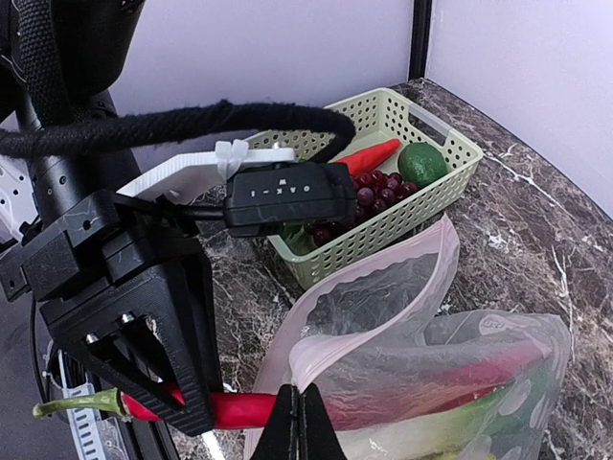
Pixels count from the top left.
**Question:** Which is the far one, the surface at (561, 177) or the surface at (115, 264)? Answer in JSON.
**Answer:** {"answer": "surface at (561, 177)"}

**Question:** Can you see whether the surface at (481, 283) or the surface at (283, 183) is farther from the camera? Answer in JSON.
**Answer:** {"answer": "surface at (481, 283)"}

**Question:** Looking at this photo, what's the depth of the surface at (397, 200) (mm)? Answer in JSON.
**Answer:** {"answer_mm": 382}

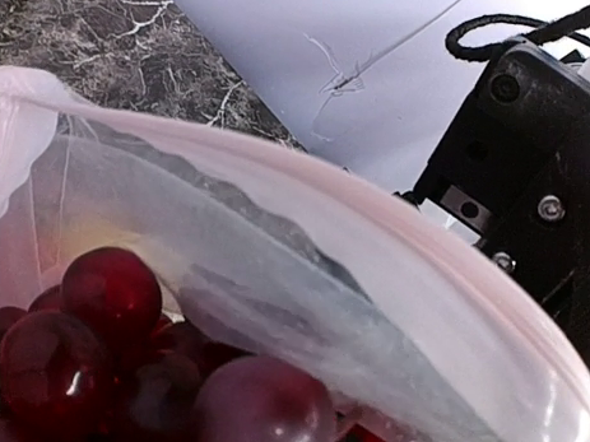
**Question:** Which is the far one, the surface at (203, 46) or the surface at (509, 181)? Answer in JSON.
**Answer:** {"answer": "surface at (203, 46)"}

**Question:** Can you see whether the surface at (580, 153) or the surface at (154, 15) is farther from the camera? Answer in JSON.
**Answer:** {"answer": "surface at (154, 15)"}

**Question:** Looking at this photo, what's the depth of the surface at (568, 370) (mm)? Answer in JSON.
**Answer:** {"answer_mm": 46}

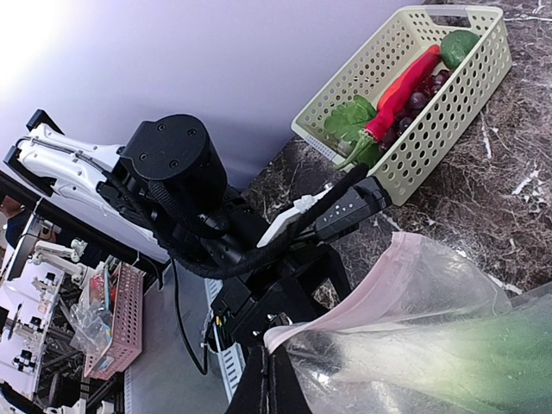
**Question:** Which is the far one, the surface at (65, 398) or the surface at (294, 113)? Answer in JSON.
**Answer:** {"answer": "surface at (65, 398)"}

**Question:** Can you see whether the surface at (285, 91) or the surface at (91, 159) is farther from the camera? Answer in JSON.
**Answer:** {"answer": "surface at (285, 91)"}

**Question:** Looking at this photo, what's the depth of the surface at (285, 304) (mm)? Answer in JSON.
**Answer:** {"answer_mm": 187}

